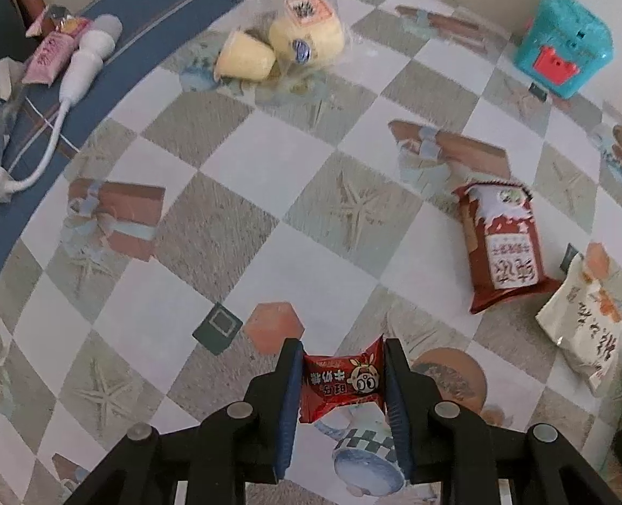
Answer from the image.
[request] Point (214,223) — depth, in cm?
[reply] The camera is 19.3 centimetres from point (214,223).
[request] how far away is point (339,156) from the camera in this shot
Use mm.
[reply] That's 207 millimetres.
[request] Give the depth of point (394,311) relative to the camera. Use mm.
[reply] Close to 178 millimetres.
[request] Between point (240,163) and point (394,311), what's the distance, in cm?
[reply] It's about 13.2 centimetres.
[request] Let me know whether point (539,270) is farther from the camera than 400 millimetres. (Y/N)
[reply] N.
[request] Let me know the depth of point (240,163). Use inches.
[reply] Its depth is about 8.1 inches.
